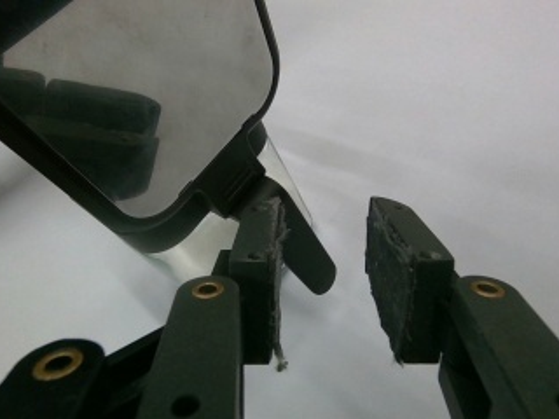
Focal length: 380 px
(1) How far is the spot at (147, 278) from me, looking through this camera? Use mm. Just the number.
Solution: 230
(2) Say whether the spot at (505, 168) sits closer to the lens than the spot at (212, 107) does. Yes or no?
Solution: no
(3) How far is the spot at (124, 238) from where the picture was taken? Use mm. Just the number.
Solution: 133
